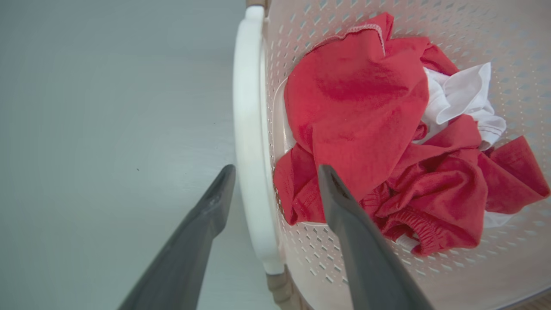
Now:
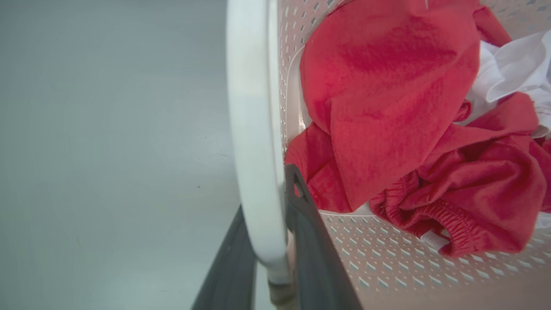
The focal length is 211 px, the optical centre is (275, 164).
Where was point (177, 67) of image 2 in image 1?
[177, 95]
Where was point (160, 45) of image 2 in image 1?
[162, 76]
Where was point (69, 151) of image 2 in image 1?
[63, 174]
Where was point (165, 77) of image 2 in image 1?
[166, 104]
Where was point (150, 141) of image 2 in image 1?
[148, 162]
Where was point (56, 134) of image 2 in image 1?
[51, 156]
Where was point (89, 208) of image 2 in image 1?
[79, 231]
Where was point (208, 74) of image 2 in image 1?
[206, 102]
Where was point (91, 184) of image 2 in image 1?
[84, 207]
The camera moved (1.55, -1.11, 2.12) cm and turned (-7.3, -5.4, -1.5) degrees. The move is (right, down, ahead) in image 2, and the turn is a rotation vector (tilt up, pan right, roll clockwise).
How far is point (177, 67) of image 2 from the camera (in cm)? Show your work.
Match in image 1: (177, 95)
Lens distortion: small
Corrected for the turn = (177, 95) rotated by (7.3, 5.4, 1.5) degrees = (198, 65)
Shift in x = 198 − 177 = 21 px
Pixels from centre = 198 − 275 = -77 px
Depth = (focal length × move right − pixels from centre × move ahead) / shift = (211 × 1.55 − (-77) × 2.12) / 21 = (327.05 − (-163.24)) / 21 = 490.29 / 21 = 23.3 cm
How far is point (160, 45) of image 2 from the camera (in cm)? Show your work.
Match in image 1: (162, 76)
Lens distortion: small
Corrected for the turn = (162, 76) rotated by (7.3, 5.4, 1.5) degrees = (183, 45)
Shift in x = 183 − 160 = 23 px
Pixels from centre = 183 − 275 = -92 px
Depth = (focal length × move right − pixels from centre × move ahead) / shift = (211 × 1.55 − (-92) × 2.12) / 23 = (327.05 − (-195.04)) / 23 = 522.09 / 23 = 22.7 cm
